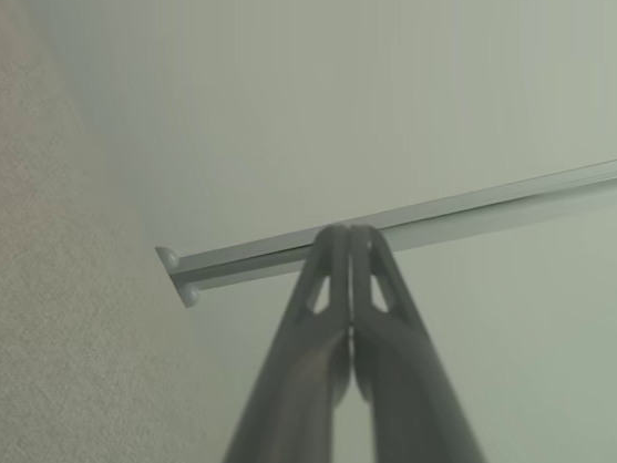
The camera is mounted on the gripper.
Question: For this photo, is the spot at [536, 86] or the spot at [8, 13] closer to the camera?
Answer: The spot at [8, 13]

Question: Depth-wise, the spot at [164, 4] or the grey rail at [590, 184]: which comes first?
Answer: The spot at [164, 4]

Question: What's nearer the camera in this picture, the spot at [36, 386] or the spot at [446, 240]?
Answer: The spot at [36, 386]

